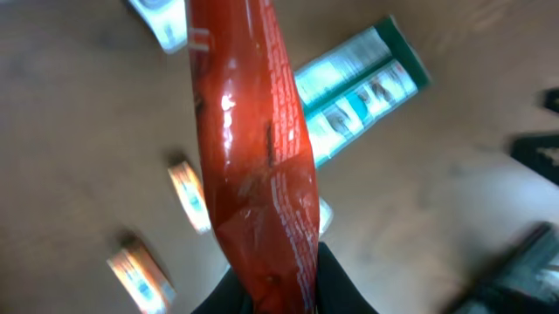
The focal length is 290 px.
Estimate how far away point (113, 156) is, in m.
0.38
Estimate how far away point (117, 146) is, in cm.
38.2
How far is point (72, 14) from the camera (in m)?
0.39
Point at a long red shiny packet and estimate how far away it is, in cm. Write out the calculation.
Location: (260, 193)
Edge pixels: (201, 161), (311, 149)
Size in pixels = sqrt((311 - 201)**2 + (161 - 149)**2) = 111 px
Actual size ~ 2.6 cm
Distance from the camera = focal length * actual size / size in pixels = 290 * 2.6 / 111 = 6.8 cm
